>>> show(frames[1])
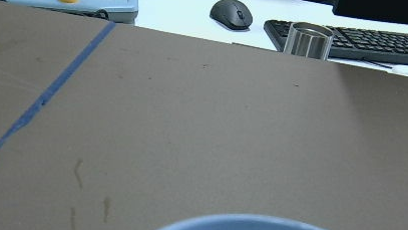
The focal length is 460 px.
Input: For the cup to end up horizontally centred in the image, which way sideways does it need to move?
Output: left
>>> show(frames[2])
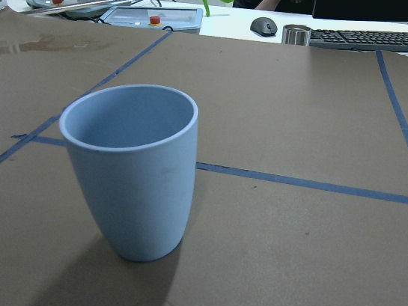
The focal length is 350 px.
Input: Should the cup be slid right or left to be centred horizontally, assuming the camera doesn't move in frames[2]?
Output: right
